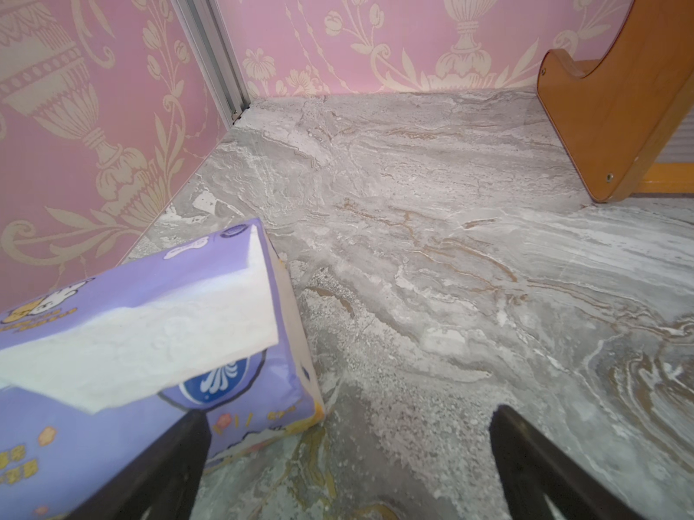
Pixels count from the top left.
Is point <683, 26> at a shallower depth than point <38, 480>? (yes/no) no
Point <143, 43> or point <231, 40>, farther from camera? point <231, 40>
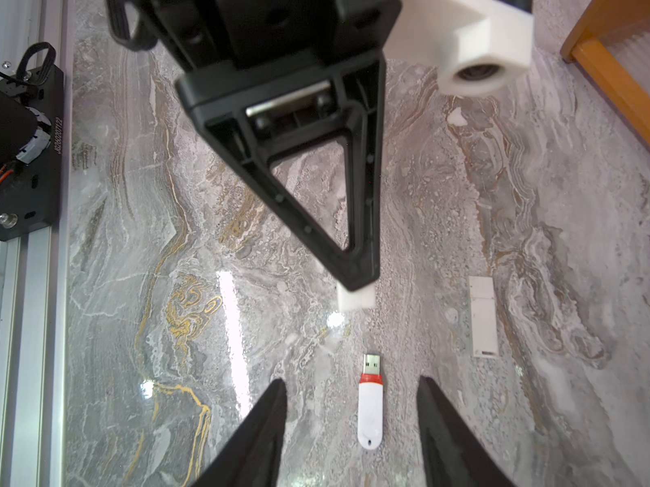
Is point <196, 199> at a shallower depth than point <544, 410>? (yes/no) no
Point <130, 137> or point <232, 354>, farther from camera? point <130, 137>
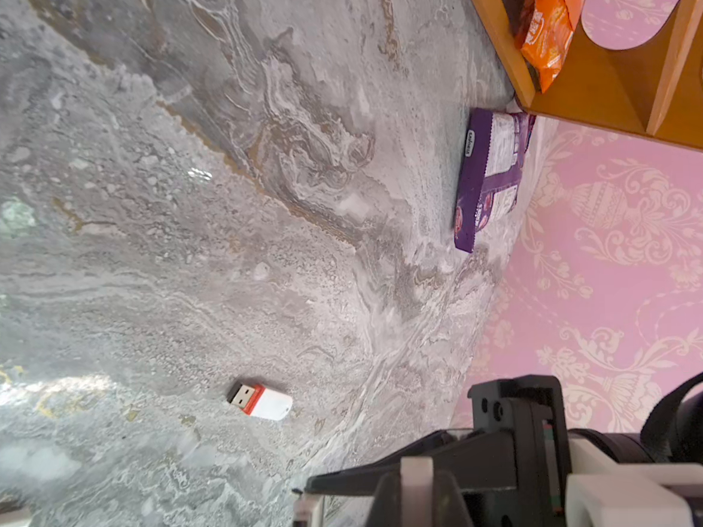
Is point <537, 322> at a shallower depth than point <230, 308>? (yes/no) no
Point <12, 284> or point <125, 455>, farther from camera? point <125, 455>
